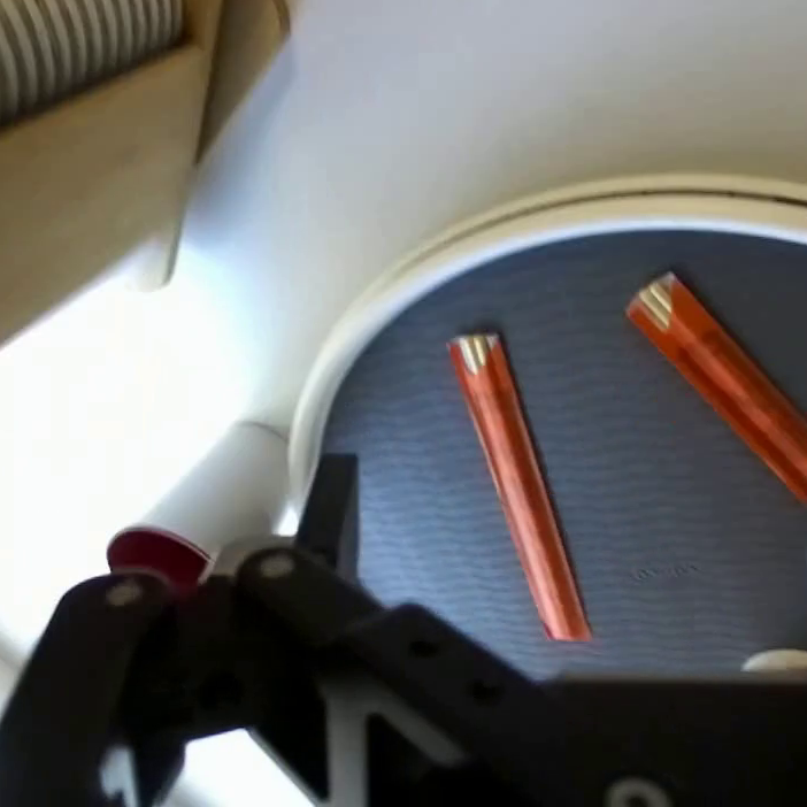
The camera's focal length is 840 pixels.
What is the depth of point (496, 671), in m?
0.088
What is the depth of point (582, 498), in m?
0.461
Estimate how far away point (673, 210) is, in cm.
33.4
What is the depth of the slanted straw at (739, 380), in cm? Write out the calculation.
Actual span ≈ 2.7 cm
Opposite edges: (712, 406), (757, 364)
Apparent span = √((757 − 712)² + (406 − 364)²) = 62 px
Depth = focal length × actual span ÷ apparent span = 840 × 2.7 ÷ 62 = 36.6 cm
